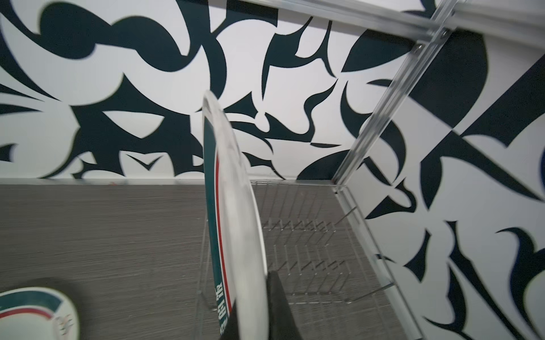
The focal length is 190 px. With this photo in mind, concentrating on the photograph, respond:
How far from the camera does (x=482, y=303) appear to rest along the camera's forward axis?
0.324 m

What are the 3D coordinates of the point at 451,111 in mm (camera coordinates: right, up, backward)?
(371, 110, -369)

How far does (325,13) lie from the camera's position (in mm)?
325

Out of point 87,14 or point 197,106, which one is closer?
point 87,14

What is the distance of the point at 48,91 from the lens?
14.26 inches

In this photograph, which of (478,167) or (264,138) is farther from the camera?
(264,138)

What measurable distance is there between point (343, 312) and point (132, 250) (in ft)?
1.465

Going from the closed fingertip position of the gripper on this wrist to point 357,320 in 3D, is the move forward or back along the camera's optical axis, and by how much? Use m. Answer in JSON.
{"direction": "back", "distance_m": 0.034}

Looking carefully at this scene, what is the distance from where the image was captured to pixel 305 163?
0.608 m

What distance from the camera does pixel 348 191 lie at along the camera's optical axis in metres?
0.645

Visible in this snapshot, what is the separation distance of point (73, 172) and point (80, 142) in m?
0.101

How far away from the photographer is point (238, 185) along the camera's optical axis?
0.223ft

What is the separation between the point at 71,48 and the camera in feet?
1.069

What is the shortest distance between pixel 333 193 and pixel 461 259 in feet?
0.994

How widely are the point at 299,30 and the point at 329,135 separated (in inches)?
10.61

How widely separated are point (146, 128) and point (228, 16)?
0.937 ft

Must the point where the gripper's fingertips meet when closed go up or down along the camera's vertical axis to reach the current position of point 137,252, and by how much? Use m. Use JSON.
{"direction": "down", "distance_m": 0.103}

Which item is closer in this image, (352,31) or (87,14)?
(87,14)

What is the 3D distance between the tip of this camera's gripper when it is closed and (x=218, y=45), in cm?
39.0

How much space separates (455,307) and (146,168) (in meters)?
0.736

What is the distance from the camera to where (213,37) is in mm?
350

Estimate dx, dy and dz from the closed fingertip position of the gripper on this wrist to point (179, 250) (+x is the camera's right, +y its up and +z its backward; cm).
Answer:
(-17.1, -10.5, -31.2)

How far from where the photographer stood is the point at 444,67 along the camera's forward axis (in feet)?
1.251

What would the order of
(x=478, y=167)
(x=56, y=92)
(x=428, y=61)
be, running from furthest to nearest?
(x=428, y=61)
(x=56, y=92)
(x=478, y=167)

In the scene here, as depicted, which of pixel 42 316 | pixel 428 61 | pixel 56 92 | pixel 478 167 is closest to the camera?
pixel 42 316

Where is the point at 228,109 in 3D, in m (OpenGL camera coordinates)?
(-0.076, 0.138, -0.448)

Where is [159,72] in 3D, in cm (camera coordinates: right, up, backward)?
(-19.7, 18.3, -37.4)
